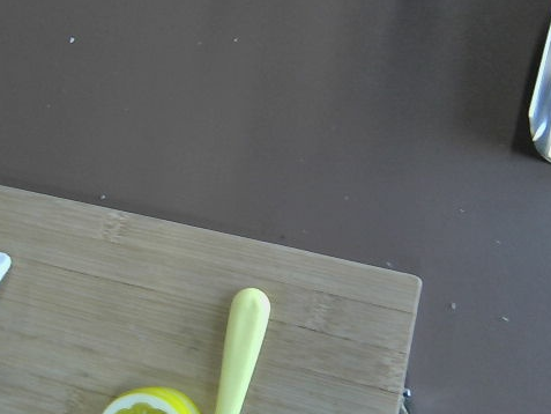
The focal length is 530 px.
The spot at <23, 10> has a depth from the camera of 367 millimeters.
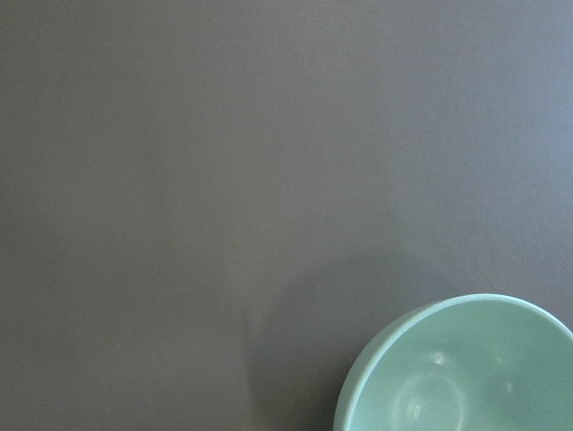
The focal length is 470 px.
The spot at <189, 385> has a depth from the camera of 218 millimeters.
